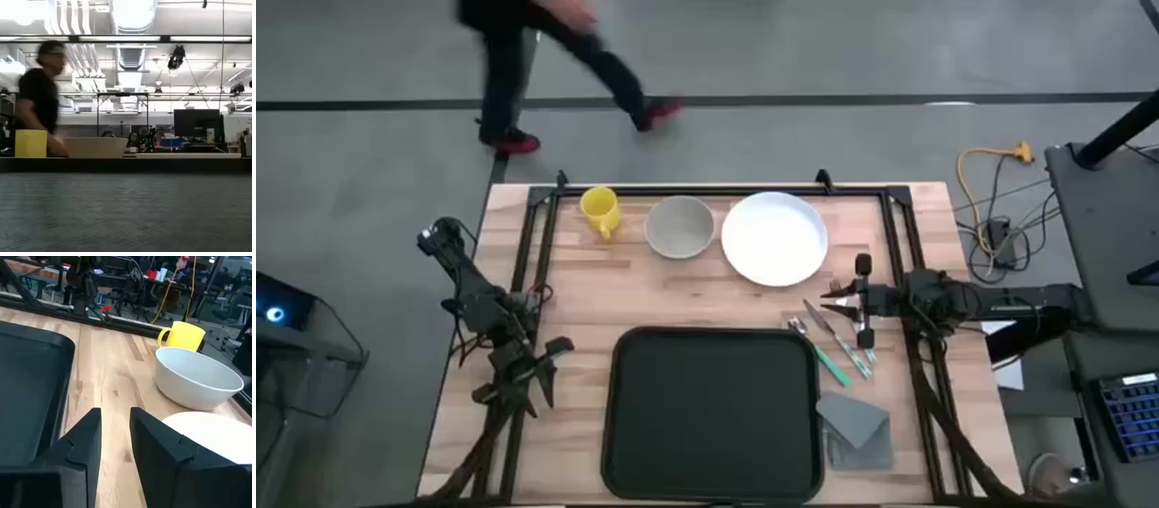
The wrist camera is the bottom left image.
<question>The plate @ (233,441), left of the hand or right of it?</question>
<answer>right</answer>
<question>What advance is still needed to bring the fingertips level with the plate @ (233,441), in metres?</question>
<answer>0.201 metres</answer>
